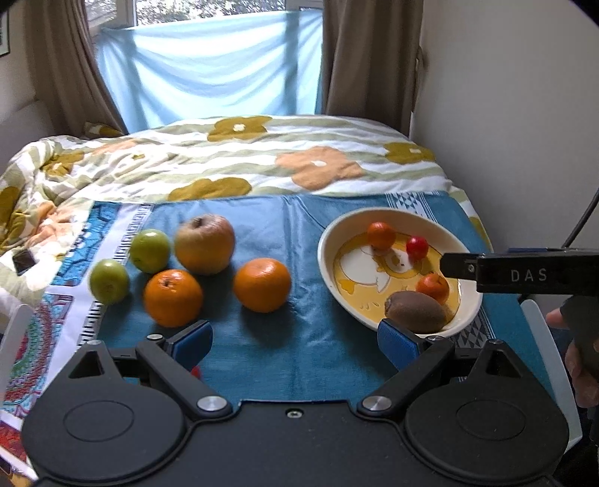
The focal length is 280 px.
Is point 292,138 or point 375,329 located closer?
point 375,329

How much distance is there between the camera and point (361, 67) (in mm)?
1186

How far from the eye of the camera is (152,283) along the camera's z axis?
10.12 inches

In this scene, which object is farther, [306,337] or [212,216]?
[212,216]

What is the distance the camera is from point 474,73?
758mm

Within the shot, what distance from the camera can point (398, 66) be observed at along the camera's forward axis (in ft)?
3.852

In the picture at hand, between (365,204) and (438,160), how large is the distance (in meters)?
1.020

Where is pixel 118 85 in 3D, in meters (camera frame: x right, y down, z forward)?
(-1.068, -1.055, 1.191)

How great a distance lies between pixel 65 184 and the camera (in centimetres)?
81.0

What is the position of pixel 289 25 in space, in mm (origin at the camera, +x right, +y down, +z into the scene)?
(-31, -1283, 1134)

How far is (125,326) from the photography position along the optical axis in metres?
0.269

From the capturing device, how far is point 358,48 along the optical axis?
1101mm

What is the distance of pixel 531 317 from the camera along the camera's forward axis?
25.0 cm

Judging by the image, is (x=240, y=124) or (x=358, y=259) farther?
(x=240, y=124)

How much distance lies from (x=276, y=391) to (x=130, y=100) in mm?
1808

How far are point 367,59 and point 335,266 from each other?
1.367 metres

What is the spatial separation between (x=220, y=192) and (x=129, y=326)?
23.16 inches

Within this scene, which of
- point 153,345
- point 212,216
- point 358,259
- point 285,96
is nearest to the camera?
point 153,345

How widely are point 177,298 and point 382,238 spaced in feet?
0.812

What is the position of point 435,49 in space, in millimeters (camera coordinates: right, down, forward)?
(687, -1023, 937)

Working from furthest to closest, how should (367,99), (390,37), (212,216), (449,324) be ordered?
(367,99), (390,37), (212,216), (449,324)

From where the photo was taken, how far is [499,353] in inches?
3.05

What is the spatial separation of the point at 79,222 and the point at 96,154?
0.457 metres
